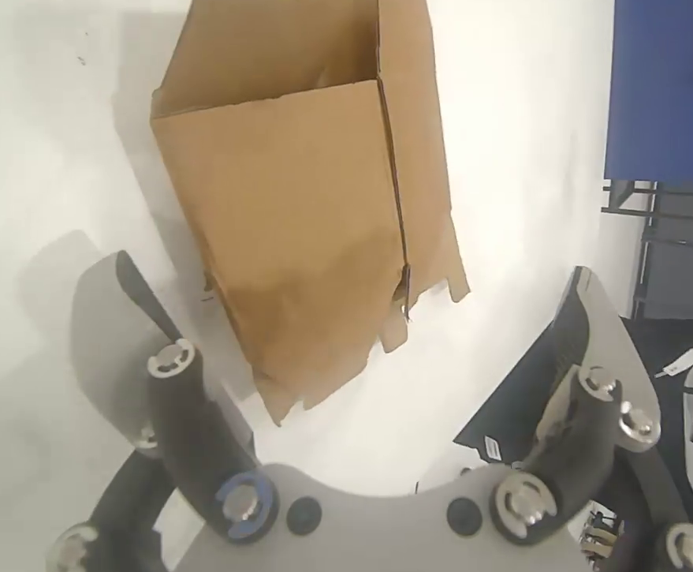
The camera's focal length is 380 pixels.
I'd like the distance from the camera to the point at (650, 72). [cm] 41.6 cm
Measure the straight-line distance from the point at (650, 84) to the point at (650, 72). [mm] 16 mm
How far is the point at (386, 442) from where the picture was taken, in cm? 24.9 cm
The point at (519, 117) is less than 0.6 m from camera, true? yes
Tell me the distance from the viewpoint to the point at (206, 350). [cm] 15.2 cm
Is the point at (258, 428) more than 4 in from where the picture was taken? yes
